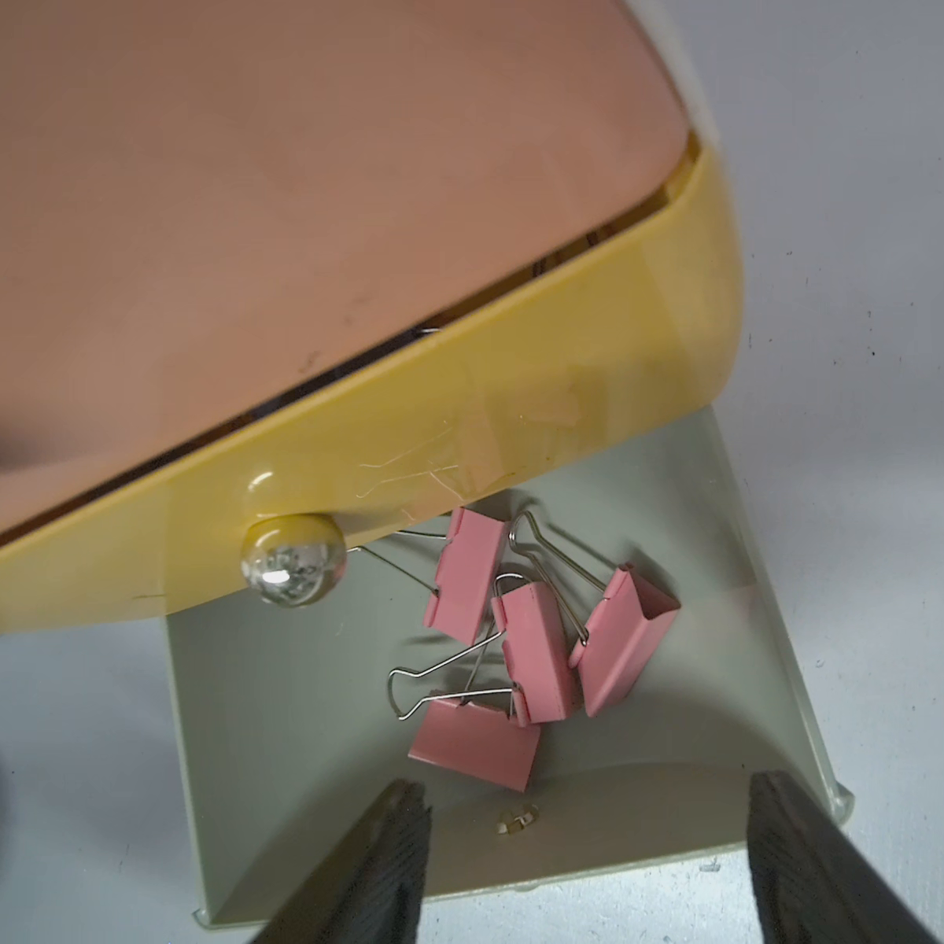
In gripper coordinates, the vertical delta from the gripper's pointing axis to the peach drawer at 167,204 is 8.8 cm up.
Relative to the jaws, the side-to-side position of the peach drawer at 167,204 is 3.9 cm left.
